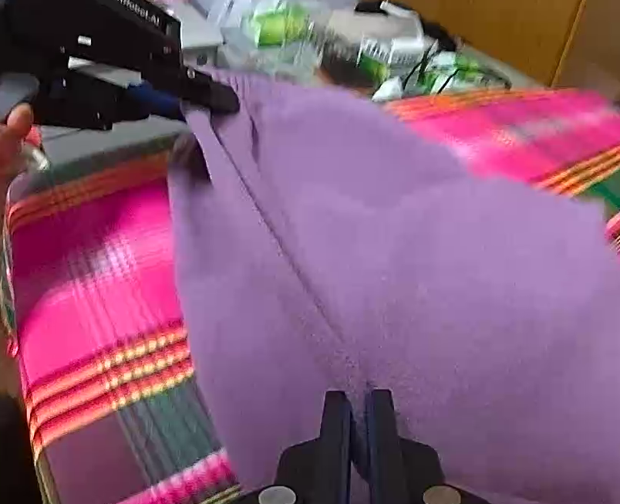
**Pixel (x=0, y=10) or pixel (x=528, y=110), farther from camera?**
Pixel (x=528, y=110).

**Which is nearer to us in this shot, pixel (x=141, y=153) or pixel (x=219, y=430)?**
Pixel (x=219, y=430).

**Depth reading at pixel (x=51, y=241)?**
24.2cm.

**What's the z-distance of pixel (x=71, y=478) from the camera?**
14.7cm.

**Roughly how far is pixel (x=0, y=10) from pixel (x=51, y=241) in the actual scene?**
13.7cm.

